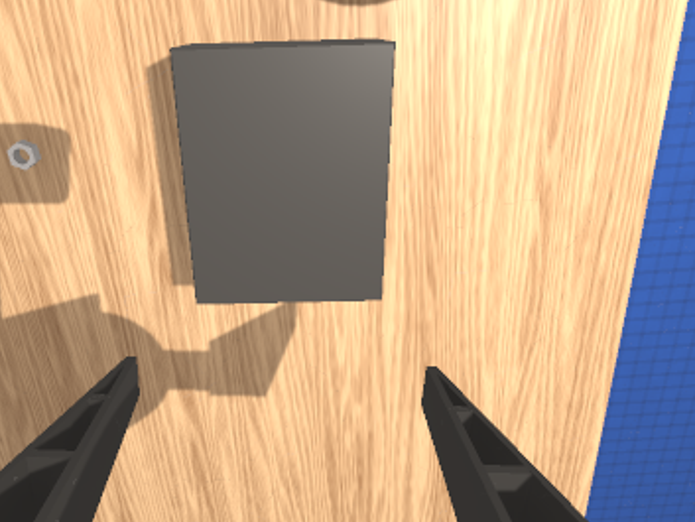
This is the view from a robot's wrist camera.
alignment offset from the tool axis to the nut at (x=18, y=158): left by 14 cm; up by 5 cm
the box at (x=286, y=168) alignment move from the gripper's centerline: right by 0 cm; up by 6 cm
